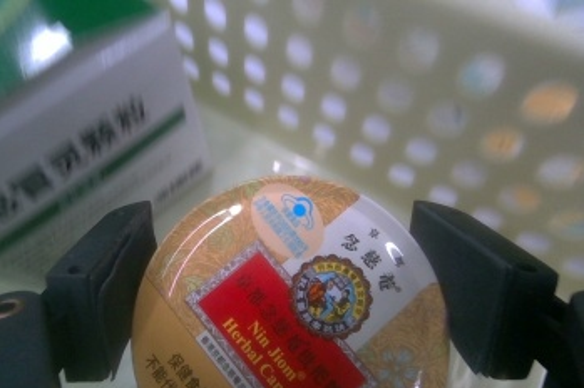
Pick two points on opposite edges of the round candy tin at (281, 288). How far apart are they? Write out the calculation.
Actual span ≈ 6.0 cm
Edges: (141, 288), (439, 288)
Span in pixels = 439 - 141 = 298 px
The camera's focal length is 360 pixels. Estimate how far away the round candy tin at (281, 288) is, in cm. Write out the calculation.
Distance = focal length × actual span / span in pixels = 360 × 6.0 / 298 = 7.2 cm
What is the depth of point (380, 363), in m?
0.068
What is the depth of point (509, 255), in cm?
6.9
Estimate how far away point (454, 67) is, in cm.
8.5
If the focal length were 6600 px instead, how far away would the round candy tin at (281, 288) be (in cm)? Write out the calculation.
Distance = focal length × actual span / span in pixels = 6600 × 6.0 / 298 = 132.9 cm
